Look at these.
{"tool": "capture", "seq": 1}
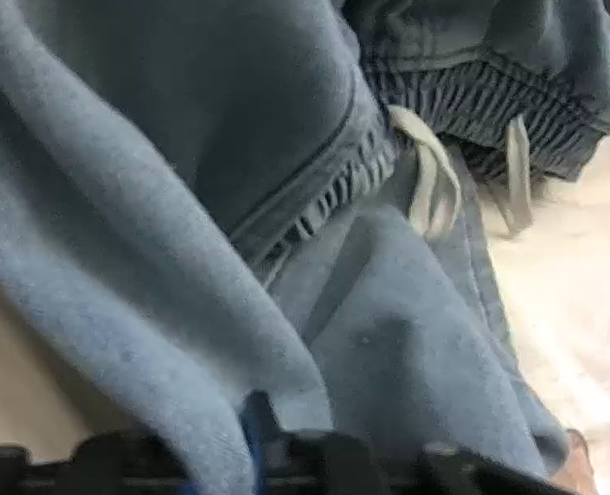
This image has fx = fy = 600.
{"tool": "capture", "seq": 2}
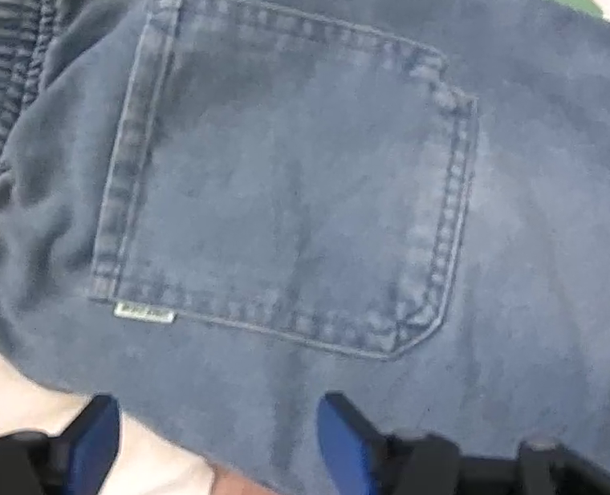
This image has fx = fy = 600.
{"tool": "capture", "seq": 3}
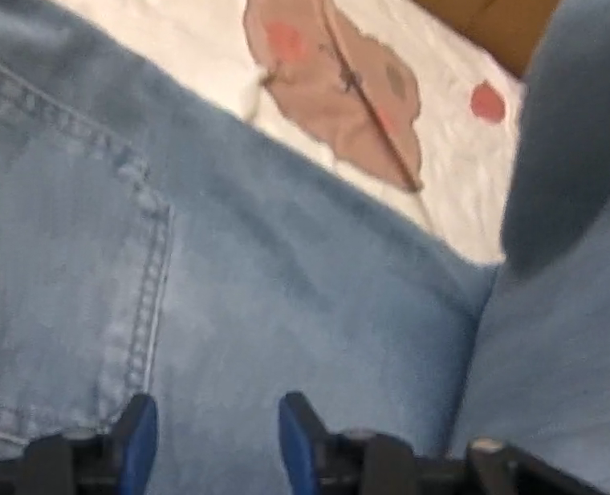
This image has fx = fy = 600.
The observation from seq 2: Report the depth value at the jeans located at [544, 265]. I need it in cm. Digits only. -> 25.0
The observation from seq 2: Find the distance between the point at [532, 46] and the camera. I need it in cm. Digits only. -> 26.2
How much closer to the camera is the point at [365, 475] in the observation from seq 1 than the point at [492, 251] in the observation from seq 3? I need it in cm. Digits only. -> 42.8
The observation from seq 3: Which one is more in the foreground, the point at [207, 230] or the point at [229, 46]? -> point at [207, 230]
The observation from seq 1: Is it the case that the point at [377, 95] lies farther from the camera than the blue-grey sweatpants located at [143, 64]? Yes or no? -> Yes
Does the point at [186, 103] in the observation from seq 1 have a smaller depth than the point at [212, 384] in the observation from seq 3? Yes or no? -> Yes
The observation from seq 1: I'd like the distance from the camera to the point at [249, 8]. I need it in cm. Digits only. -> 11.2
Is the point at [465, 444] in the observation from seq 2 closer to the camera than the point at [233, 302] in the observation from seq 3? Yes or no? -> Yes
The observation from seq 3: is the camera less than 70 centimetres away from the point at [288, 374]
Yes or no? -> Yes
